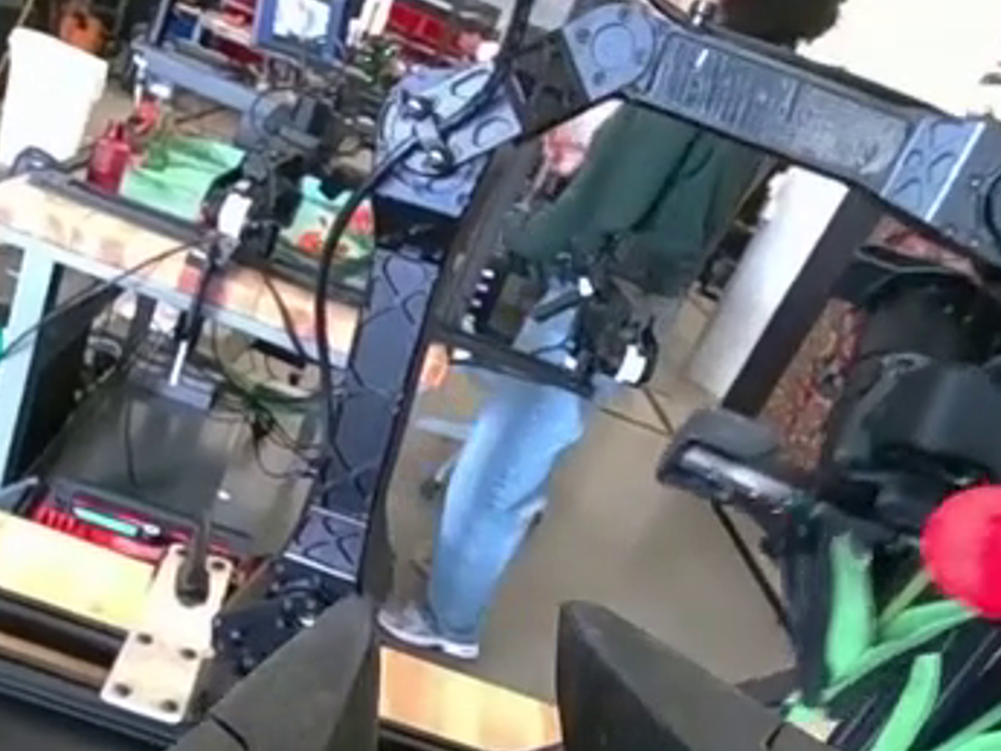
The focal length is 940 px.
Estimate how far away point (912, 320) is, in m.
0.413
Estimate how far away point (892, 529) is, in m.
0.378
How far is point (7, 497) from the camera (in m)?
1.580
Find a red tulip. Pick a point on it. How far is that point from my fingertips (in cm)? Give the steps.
Where the fingertips would meet: at (479, 651), depth ≈ 11.0 cm
Red tulip: at (987, 534), depth ≈ 35.3 cm
Ahead = object depth − fingertip depth = 35.3 − 11.0 = 24.3 cm
Right of the fingertips ≈ 21.6 cm
Down from the fingertips ≈ -0.1 cm
Straight-line distance = √(ahead² + right² + down²) = √(24.3² + 21.6² + (-0.1)²) = 32.5 cm
